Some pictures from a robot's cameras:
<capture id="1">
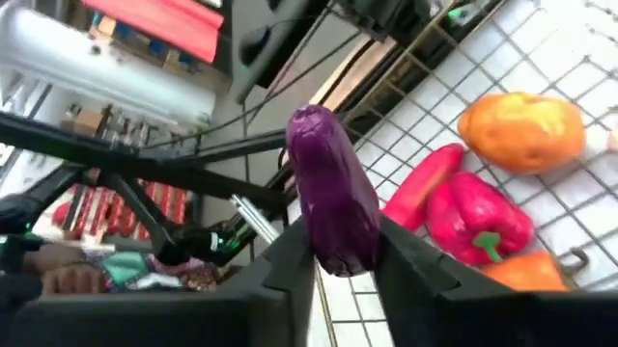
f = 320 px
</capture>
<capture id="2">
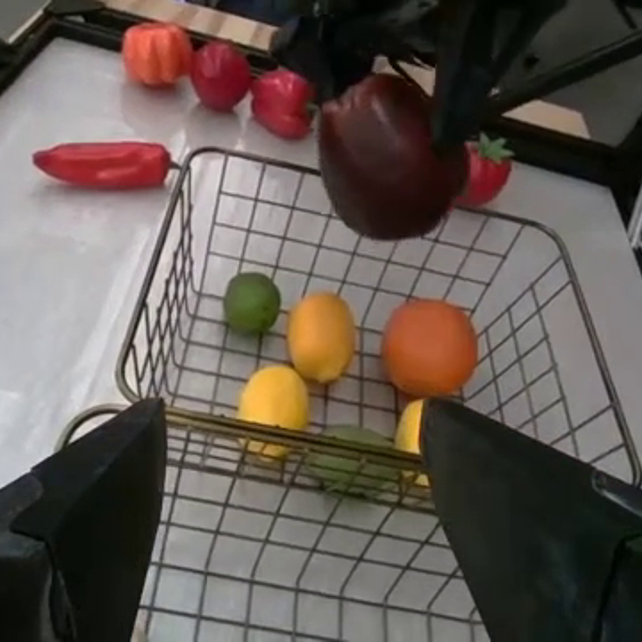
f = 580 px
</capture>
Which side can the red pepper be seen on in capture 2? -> left
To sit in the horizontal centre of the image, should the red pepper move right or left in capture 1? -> left
